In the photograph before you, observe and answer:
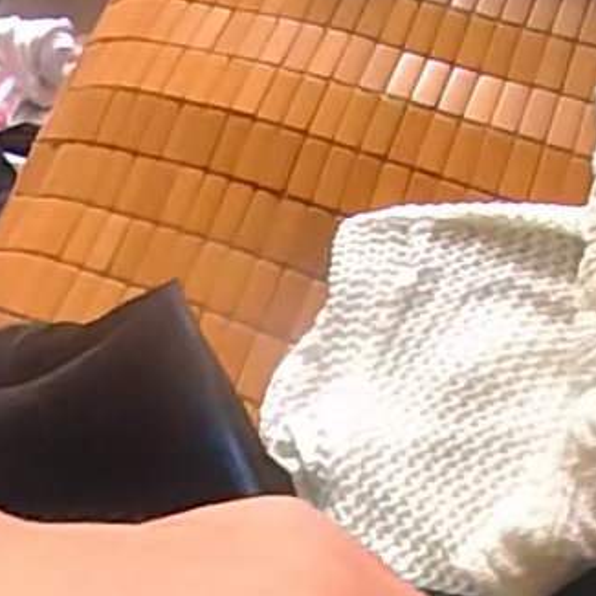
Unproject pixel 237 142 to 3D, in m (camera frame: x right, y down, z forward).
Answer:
(-0.034, -0.089, 0.584)

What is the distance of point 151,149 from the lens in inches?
23.71

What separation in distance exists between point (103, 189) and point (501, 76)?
241mm

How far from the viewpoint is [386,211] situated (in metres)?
0.550

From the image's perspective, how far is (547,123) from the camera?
0.564 metres

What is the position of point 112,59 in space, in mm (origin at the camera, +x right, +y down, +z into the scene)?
(-117, -151, 642)

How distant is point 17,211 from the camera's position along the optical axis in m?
0.633

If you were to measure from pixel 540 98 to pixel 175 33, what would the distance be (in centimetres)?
23.0

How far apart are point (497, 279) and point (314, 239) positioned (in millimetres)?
100

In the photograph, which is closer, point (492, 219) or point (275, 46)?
point (492, 219)

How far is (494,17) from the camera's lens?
23.44 inches

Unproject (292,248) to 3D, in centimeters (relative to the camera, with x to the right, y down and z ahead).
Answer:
(-0.3, -2.8, 56.3)

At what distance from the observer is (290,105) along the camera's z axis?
586 millimetres

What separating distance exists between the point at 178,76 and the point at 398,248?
0.177 m

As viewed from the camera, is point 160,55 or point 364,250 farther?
point 160,55

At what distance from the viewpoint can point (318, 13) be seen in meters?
0.609

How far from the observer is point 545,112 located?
0.568 m

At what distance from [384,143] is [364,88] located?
0.039 m

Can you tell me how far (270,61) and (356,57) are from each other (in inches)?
2.03

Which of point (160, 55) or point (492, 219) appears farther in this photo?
point (160, 55)

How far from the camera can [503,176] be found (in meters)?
0.554
